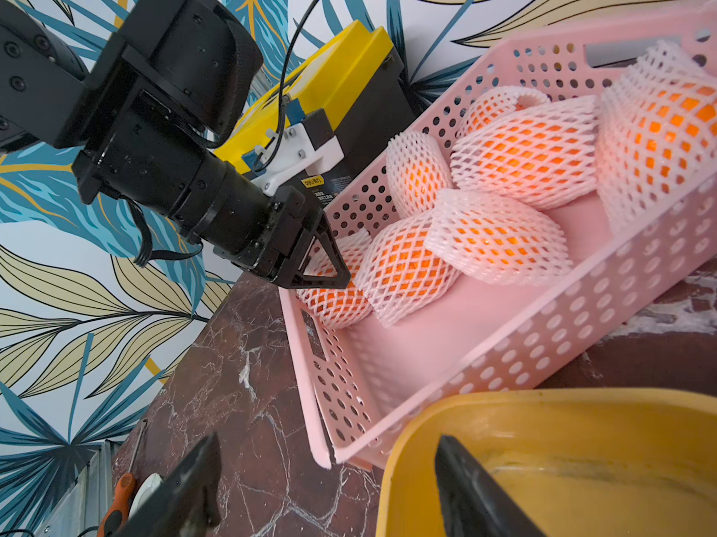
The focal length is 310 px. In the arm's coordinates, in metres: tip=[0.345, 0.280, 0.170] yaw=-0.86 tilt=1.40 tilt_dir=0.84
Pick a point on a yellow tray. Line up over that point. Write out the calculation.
Yellow tray: at (633, 471)
Going straight down, the gripper lands: below the image
Offset right in the image: about 0.081 m
Offset up in the image: about 0.022 m
Image right, in the arm's axes = (cos(yaw), sin(yaw)) = (cos(-0.86), sin(-0.86)) = (0.652, -0.758)
Image up, in the arm's axes = (-sin(yaw), cos(yaw)) = (0.758, 0.652)
Move = offset right * image right + offset up * image up = 0.081 * (0.652, -0.758) + 0.022 * (0.758, 0.652) = (0.069, -0.047) m
Target = tip + move = (0.345, 0.280) + (0.069, -0.047) = (0.414, 0.233) m
Distance to move = sqrt(0.069^2 + (-0.047)^2) = 0.083 m
Lined up already (within 0.02 m)? 0.083 >= 0.02, so no
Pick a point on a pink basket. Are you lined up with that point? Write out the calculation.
Pink basket: at (476, 357)
Going straight down, the gripper lands: below the image
Offset right in the image: about 0.042 m
Offset up in the image: about 0.058 m
Image right, in the arm's axes = (cos(yaw), sin(yaw)) = (cos(-0.86), sin(-0.86)) = (0.652, -0.758)
Image up, in the arm's axes = (-sin(yaw), cos(yaw)) = (0.758, 0.652)
Move = offset right * image right + offset up * image up = 0.042 * (0.652, -0.758) + 0.058 * (0.758, 0.652) = (0.071, 0.006) m
Target = tip + move = (0.345, 0.280) + (0.071, 0.006) = (0.416, 0.286) m
Distance to move = sqrt(0.071^2 + 0.006^2) = 0.071 m
Lined up (within 0.02 m)? 0.071 >= 0.02, so no
